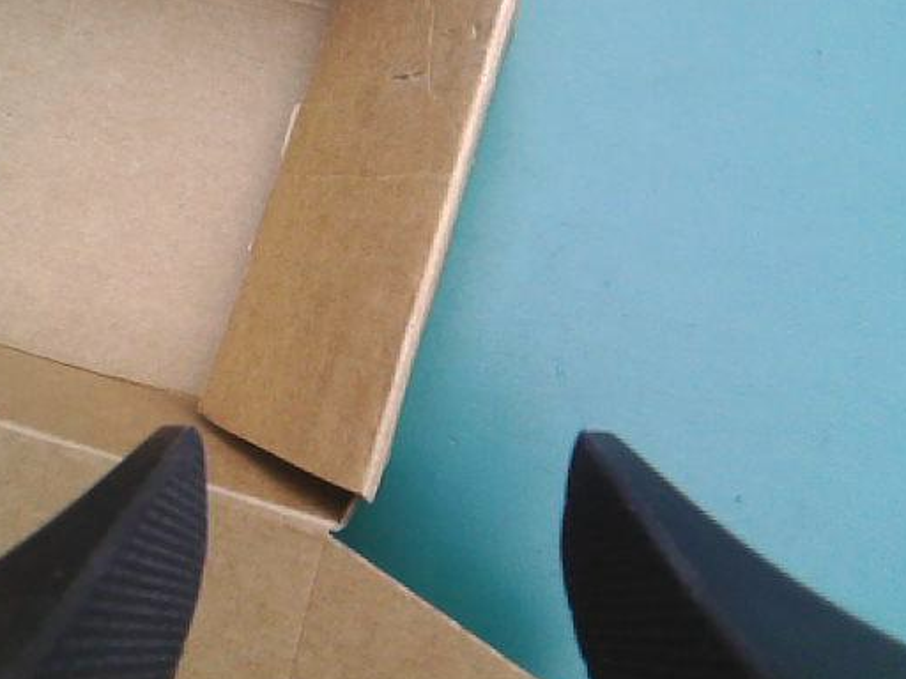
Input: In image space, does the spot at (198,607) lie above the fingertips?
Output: no
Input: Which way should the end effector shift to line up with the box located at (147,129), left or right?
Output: left
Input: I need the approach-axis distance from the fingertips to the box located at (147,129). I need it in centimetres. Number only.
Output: 23.9
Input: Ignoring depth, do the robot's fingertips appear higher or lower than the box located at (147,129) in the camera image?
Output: lower
